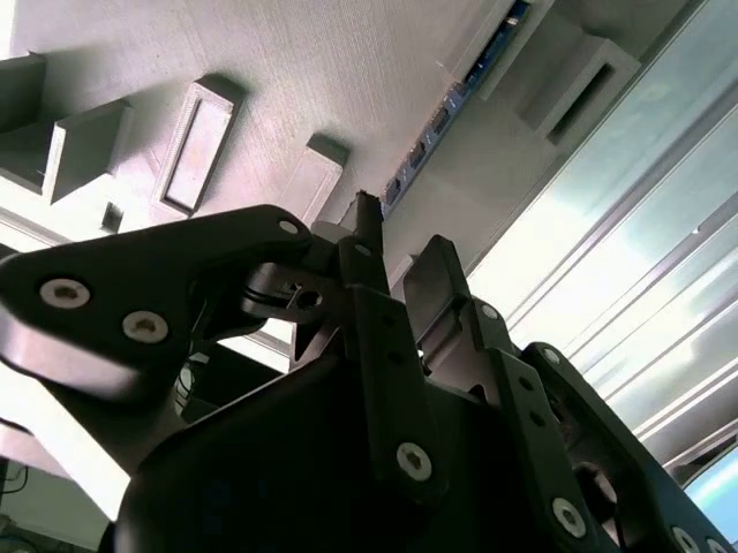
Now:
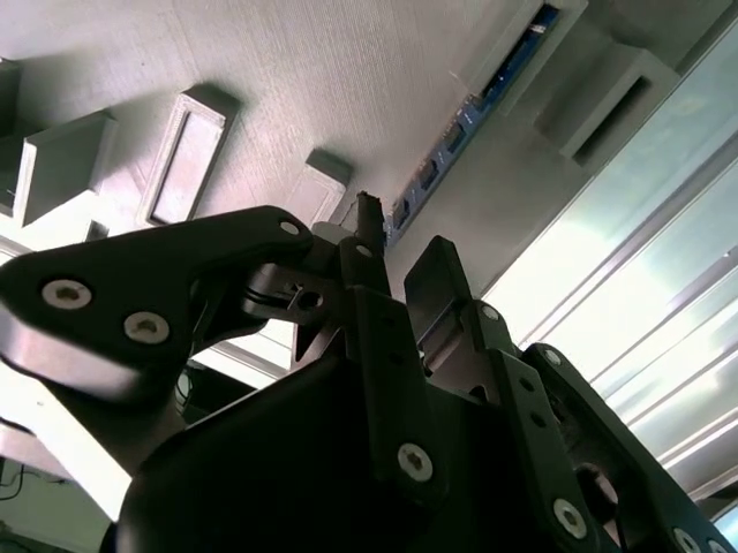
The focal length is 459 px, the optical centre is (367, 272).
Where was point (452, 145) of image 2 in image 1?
[438, 127]
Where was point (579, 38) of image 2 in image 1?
[553, 30]
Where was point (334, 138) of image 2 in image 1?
[332, 123]
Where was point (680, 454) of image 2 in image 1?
[659, 424]
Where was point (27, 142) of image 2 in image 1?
[57, 125]
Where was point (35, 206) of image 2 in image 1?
[61, 186]
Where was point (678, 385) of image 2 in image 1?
[656, 355]
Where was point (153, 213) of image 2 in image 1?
[167, 194]
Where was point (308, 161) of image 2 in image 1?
[308, 145]
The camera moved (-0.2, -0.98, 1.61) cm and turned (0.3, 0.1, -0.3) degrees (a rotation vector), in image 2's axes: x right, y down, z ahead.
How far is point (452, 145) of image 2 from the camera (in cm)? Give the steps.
Same point in image 1: (438, 127)
Lens distortion: small
With the camera's turn undone = (438, 127) rotated by (-0.3, -0.1, 0.3) degrees = (438, 130)
Shift in y = 130 - 145 = -15 px
Pixels from centre = 130 - 272 = -142 px
Depth = (focal length * move down - pixels from centre * move ahead) / shift = (459 * (-0.98) - (-142) * 1.61) / (-15) = (-449.82 - (-228.62)) / (-15) = -221.2 / (-15) = 14.7 cm
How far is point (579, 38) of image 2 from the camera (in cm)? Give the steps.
Same point in image 1: (553, 30)
Lens distortion: small
With the camera's turn undone = (553, 30) rotated by (-0.3, -0.1, 0.3) degrees = (553, 34)
Shift in x = 553 - 579 = -26 px
Pixels from centre = 553 - 367 = 186 px
Depth = (focal length * move right - pixels from centre * move ahead) / shift = (459 * (-0.2) - 186 * 1.61) / (-26) = (-91.8 - 299.46) / (-26) = -391.26 / (-26) = 15.0 cm
